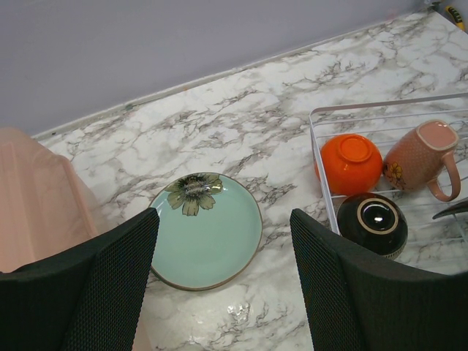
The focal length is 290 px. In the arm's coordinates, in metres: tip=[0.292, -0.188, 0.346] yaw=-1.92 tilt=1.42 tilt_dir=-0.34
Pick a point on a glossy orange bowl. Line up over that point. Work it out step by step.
Glossy orange bowl: pixel (352, 159)
Spot straight below the gripper: (251, 304)
Gap right in the image ≈ 0.165 m
Gap up in the image ≈ 0.194 m
Image right, in the arm's axes = (cos(yaw), sin(yaw)) = (cos(-1.92), sin(-1.92)) = (-0.342, -0.940)
Image up, in the arm's axes = (-sin(yaw), cos(yaw)) = (0.940, -0.342)
Move = gap right * image right + gap up * image up = 0.165 * (-0.342, -0.940) + 0.194 * (0.940, -0.342) = (0.126, -0.221) m
Goal = tip + move = (0.292, -0.188) + (0.126, -0.221) = (0.418, -0.409) m
Distance to move = sqrt(0.126^2 + (-0.221)^2) = 0.254 m
Lined up already (within 0.02 m)? 0.254 >= 0.02, so no
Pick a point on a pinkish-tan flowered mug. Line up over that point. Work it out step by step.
Pinkish-tan flowered mug: pixel (414, 161)
Spot straight below the gripper: (251, 304)
Gap right in the image ≈ 0.245 m
Gap up in the image ≈ 0.172 m
Image right, in the arm's axes = (cos(yaw), sin(yaw)) = (cos(-1.92), sin(-1.92)) = (-0.342, -0.940)
Image up, in the arm's axes = (-sin(yaw), cos(yaw)) = (0.940, -0.342)
Move = gap right * image right + gap up * image up = 0.245 * (-0.342, -0.940) + 0.172 * (0.940, -0.342) = (0.078, -0.289) m
Goal = tip + move = (0.292, -0.188) + (0.078, -0.289) = (0.370, -0.477) m
Distance to move = sqrt(0.078^2 + (-0.289)^2) = 0.299 m
Lined up already (within 0.02 m)? 0.299 >= 0.02, so no
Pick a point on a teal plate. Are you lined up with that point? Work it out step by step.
Teal plate: pixel (210, 226)
Spot straight below the gripper: (251, 304)
Gap right in the image ≈ -0.065 m
Gap up in the image ≈ 0.120 m
Image right, in the arm's axes = (cos(yaw), sin(yaw)) = (cos(-1.92), sin(-1.92)) = (-0.342, -0.940)
Image up, in the arm's axes = (-sin(yaw), cos(yaw)) = (0.940, -0.342)
Move = gap right * image right + gap up * image up = -0.065 * (-0.342, -0.940) + 0.120 * (0.940, -0.342) = (0.135, 0.020) m
Goal = tip + move = (0.292, -0.188) + (0.135, 0.020) = (0.427, -0.168) m
Distance to move = sqrt(0.135^2 + 0.020^2) = 0.136 m
Lined up (within 0.02 m)? 0.136 >= 0.02, so no
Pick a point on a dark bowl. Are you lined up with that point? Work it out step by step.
Dark bowl: pixel (371, 221)
Spot straight below the gripper: (251, 304)
Gap right in the image ≈ 0.170 m
Gap up in the image ≈ 0.091 m
Image right, in the arm's axes = (cos(yaw), sin(yaw)) = (cos(-1.92), sin(-1.92)) = (-0.342, -0.940)
Image up, in the arm's axes = (-sin(yaw), cos(yaw)) = (0.940, -0.342)
Move = gap right * image right + gap up * image up = 0.170 * (-0.342, -0.940) + 0.091 * (0.940, -0.342) = (0.027, -0.191) m
Goal = tip + move = (0.292, -0.188) + (0.027, -0.191) = (0.319, -0.379) m
Distance to move = sqrt(0.027^2 + (-0.191)^2) = 0.193 m
Lined up (within 0.02 m)? 0.193 >= 0.02, so no
